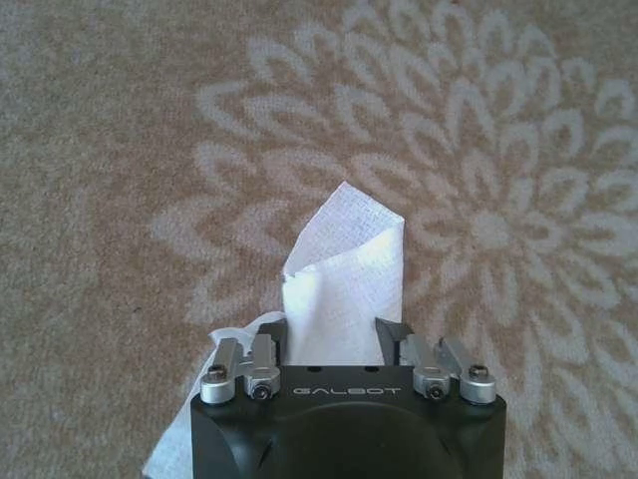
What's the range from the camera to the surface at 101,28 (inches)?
10.7
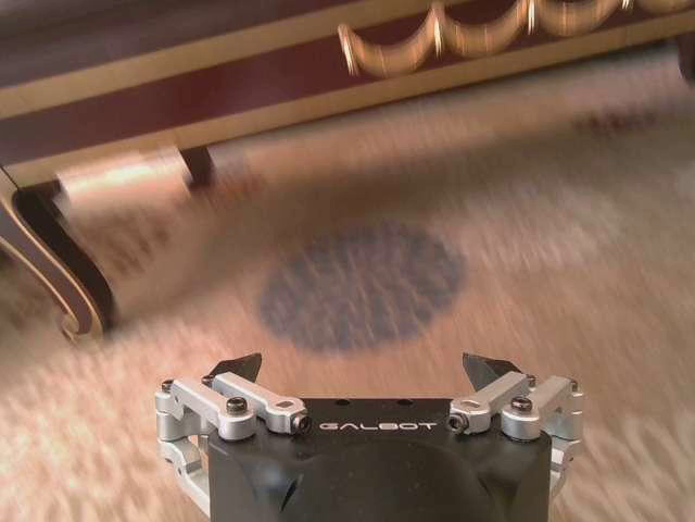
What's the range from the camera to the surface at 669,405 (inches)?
17.8
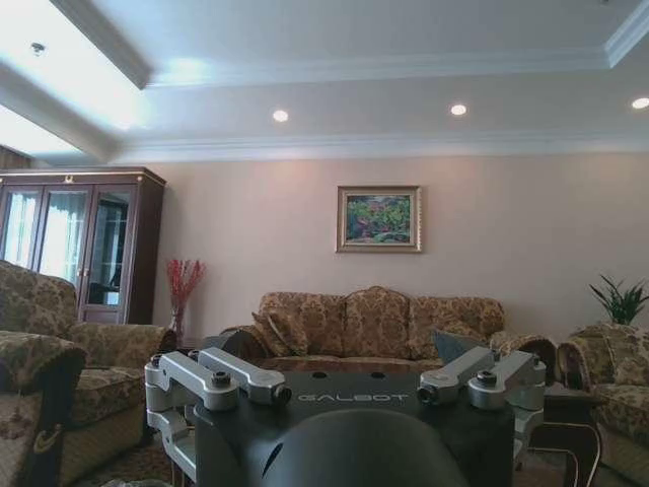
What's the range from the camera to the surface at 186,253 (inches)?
154.7
